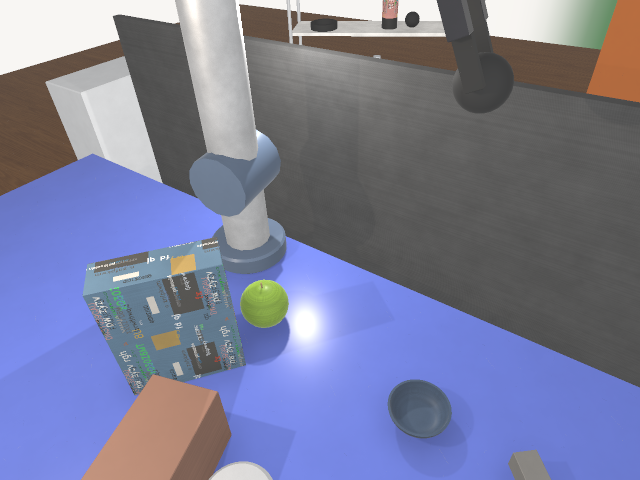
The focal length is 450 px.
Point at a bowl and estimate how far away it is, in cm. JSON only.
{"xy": [419, 408], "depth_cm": 60.0}
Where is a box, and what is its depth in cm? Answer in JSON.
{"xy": [166, 312], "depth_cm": 56.2}
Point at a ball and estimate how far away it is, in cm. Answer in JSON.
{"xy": [493, 88], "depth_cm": 48.9}
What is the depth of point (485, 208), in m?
0.819
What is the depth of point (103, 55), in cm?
434.2
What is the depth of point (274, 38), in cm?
457.5
